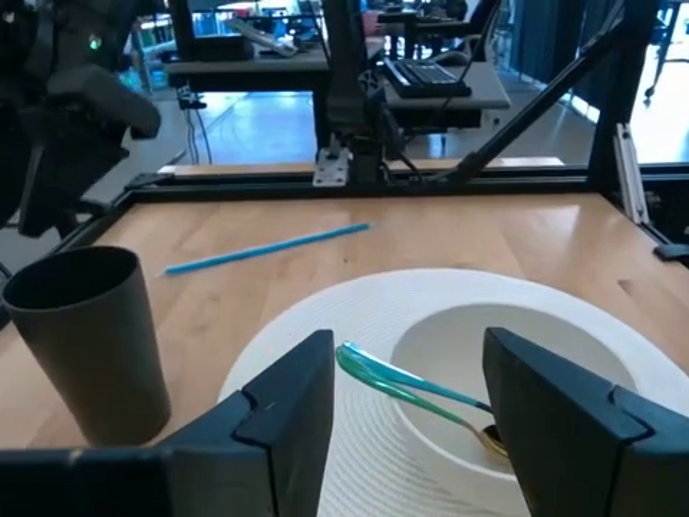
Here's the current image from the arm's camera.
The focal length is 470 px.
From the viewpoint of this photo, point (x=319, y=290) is 19.6 inches away.
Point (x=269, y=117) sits 161.8 inches from the camera.
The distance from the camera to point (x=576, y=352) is 12.2 inches.
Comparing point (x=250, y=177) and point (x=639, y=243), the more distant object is point (x=250, y=177).
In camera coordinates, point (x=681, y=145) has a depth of 118.4 inches.
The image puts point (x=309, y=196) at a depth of 28.5 inches.
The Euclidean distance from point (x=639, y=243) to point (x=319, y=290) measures 15.7 inches.
